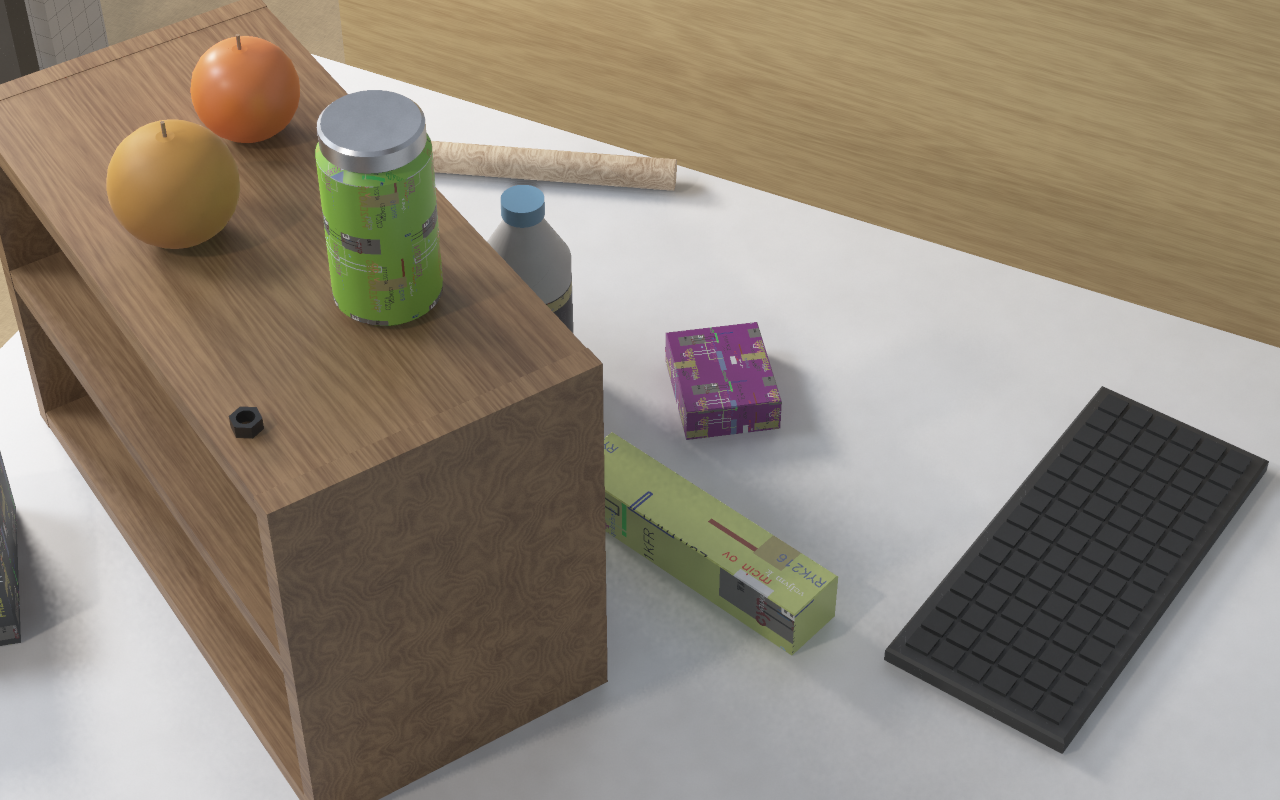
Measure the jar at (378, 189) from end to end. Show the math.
True span ≈ 13.4 cm
Edges: (366, 90), (395, 324)
Span in pixels = √((395 - 366)² + (324 - 90)²) = 236 px
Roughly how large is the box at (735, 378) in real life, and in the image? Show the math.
True span ≈ 7.2 cm
Edges: (672, 386), (772, 374)
Span in pixels = √((772 - 672)² + (386 - 374)²) = 101 px
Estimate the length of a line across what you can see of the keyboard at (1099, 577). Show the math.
True span ≈ 13.3 cm
Edges: (1002, 507), (1158, 619)
Span in pixels = √((1158 - 1002)² + (619 - 507)²) = 192 px
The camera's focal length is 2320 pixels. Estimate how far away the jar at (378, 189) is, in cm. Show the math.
Depth = focal length × true span / span in pixels = 2320 × 13.4 / 236 = 131.7 cm
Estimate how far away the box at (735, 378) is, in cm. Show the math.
Depth = focal length × true span / span in pixels = 2320 × 7.2 / 101 = 165.4 cm
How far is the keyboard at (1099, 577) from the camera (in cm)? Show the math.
Depth = focal length × true span / span in pixels = 2320 × 13.3 / 192 = 160.7 cm
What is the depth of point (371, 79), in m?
1.952
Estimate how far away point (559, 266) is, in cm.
158.9
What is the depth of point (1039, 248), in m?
1.868
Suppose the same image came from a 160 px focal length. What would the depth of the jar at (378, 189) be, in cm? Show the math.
Depth = focal length × true span / span in pixels = 160 × 13.4 / 236 = 9.1 cm
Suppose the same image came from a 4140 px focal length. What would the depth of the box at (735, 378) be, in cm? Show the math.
Depth = focal length × true span / span in pixels = 4140 × 7.2 / 101 = 295.1 cm
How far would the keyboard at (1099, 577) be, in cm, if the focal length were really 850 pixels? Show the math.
Depth = focal length × true span / span in pixels = 850 × 13.3 / 192 = 58.9 cm
